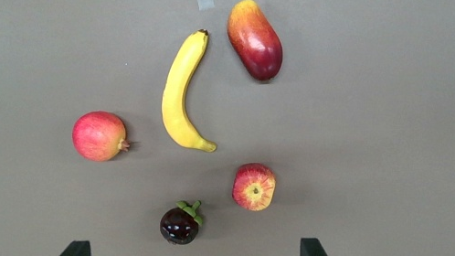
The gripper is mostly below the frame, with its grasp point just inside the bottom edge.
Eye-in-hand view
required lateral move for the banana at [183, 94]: left
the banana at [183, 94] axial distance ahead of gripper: 38.9 centimetres
